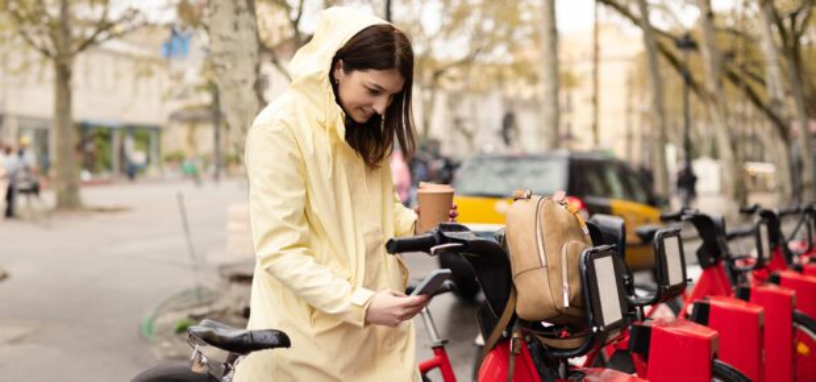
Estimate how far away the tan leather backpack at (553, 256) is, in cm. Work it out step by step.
Edge pixels: (548, 196), (548, 321)
Actual span: about 35.9 cm
Apparent span = 321 - 196 = 125 px
Focal length: about 850 px
Distance = focal length * actual span / apparent span = 850 * 35.9 / 125 = 244.1 cm
